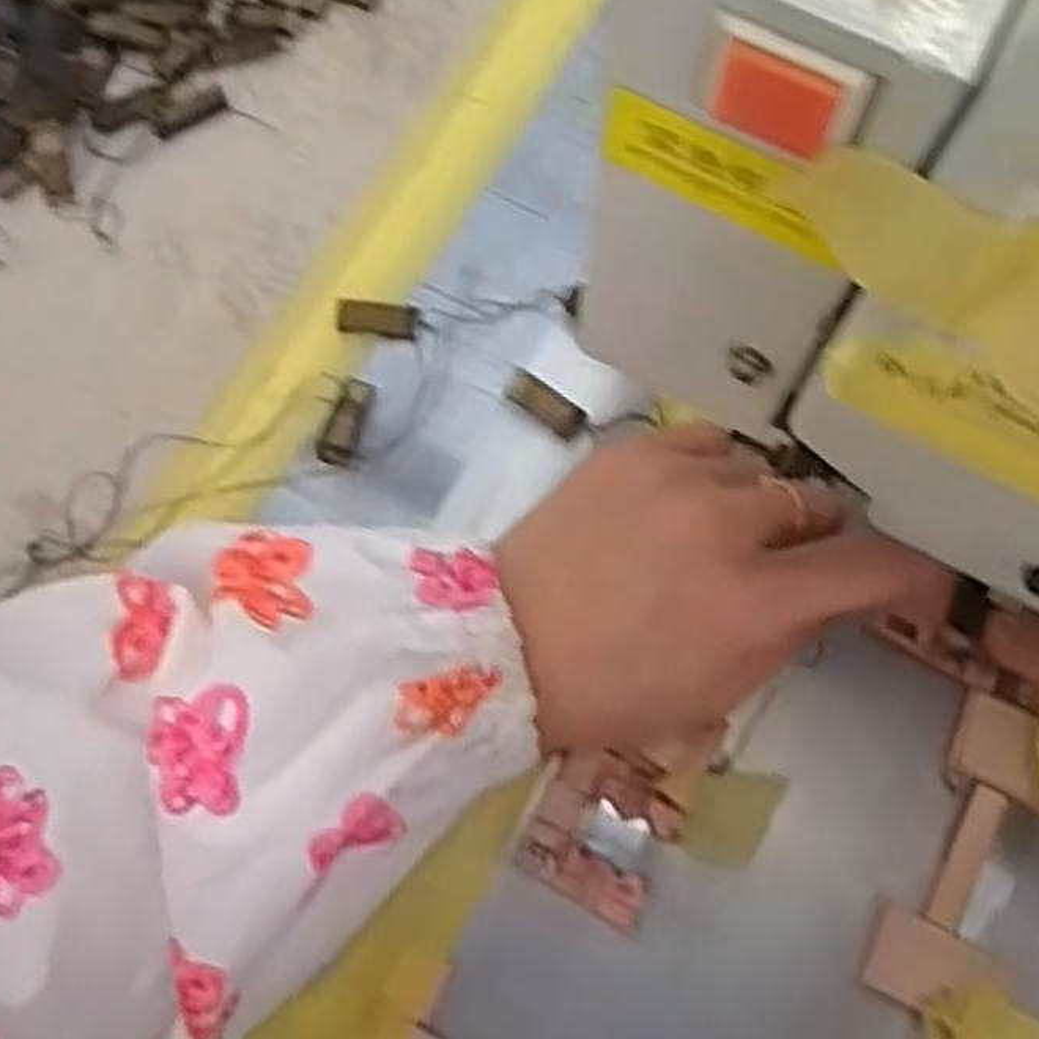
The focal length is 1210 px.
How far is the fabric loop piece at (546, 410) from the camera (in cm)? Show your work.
Edge pixels: (509, 379), (586, 433)
Actual size ≈ 2.8 cm
Apparent size = √((586 − 509)² + (433 − 379)²) = 94 px
Depth = focal length × actual size / apparent size = 1210 × 2.8 / 94 = 36.0 cm
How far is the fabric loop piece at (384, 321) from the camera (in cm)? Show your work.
Edge pixels: (334, 317), (423, 325)
Actual size ≈ 2.8 cm
Apparent size = √((423 − 334)² + (325 − 317)²) = 89 px
Depth = focal length × actual size / apparent size = 1210 × 2.8 / 89 = 38.1 cm
